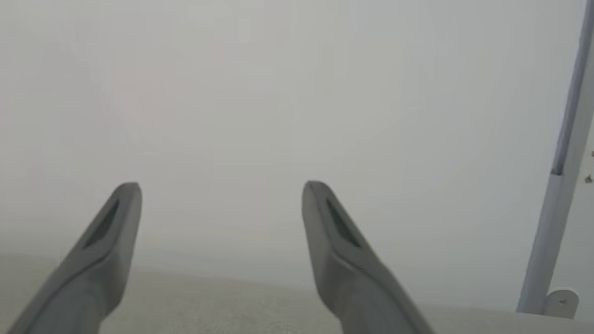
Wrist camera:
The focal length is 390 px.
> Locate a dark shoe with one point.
no dark shoe visible
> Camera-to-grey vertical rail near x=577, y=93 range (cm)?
54.5
